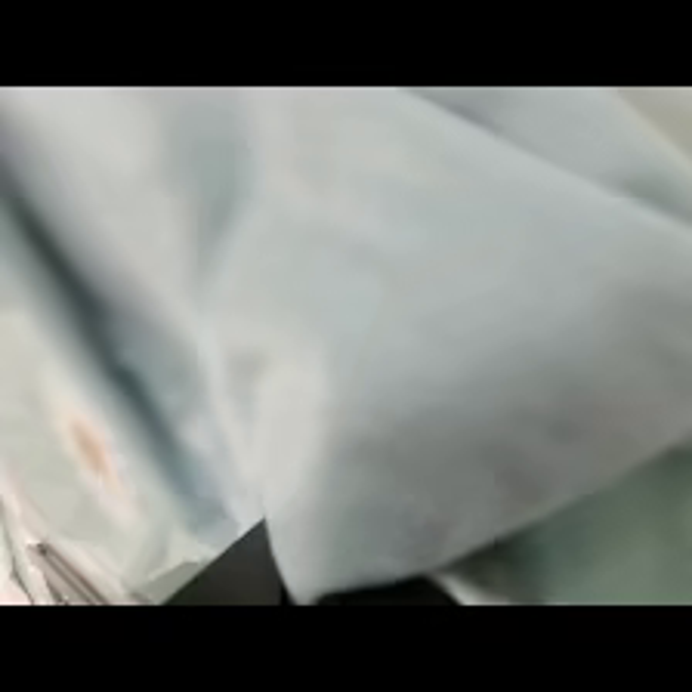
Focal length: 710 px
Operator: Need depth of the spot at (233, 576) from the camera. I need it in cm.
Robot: Along the camera's viewing axis, the spot at (233, 576) is 14.3 centimeters out.
